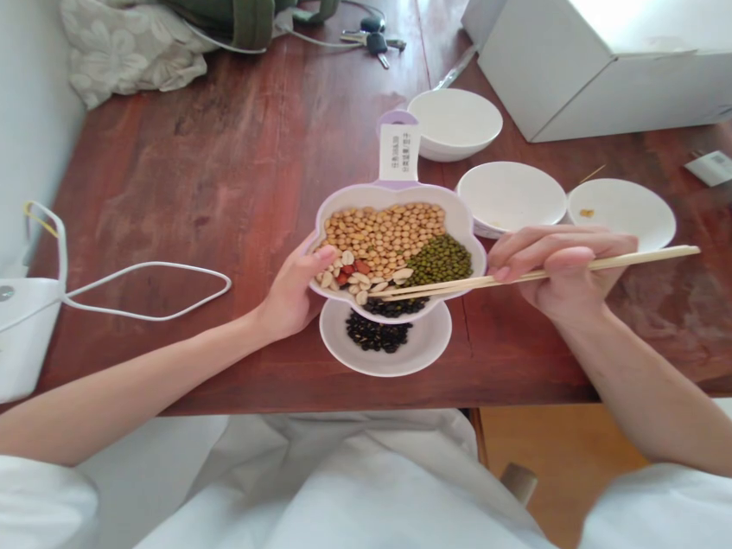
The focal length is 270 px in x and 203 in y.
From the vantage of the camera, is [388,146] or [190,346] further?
[190,346]

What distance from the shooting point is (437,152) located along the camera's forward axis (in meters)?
0.34

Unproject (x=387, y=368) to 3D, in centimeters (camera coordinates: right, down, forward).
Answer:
(1.9, 11.4, 24.9)

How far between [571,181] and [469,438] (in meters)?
0.52

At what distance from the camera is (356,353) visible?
261mm

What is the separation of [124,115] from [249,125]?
16.5 centimetres

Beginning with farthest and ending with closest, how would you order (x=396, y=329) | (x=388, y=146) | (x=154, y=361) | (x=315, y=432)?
(x=315, y=432), (x=396, y=329), (x=154, y=361), (x=388, y=146)

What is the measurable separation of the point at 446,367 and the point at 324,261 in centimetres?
21.1

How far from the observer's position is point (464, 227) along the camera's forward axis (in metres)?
0.22

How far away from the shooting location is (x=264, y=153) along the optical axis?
35.8 centimetres

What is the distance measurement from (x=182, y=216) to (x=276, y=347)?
0.765ft

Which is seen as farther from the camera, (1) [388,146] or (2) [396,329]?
(2) [396,329]

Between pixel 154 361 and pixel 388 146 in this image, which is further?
pixel 154 361

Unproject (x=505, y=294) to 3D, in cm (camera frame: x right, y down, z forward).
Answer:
(16.2, 3.2, 32.8)

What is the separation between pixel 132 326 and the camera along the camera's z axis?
0.28 m

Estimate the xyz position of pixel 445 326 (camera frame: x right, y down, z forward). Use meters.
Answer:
(0.071, 0.063, 0.252)

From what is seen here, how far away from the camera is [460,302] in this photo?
0.32 metres

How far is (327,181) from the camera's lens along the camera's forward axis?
1.163 ft

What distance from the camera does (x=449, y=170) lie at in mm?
383

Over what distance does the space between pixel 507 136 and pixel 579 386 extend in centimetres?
43.7

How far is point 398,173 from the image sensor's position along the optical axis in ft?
0.66

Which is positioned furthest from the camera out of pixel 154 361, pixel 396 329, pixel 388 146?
pixel 396 329

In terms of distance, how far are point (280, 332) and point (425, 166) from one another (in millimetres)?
340
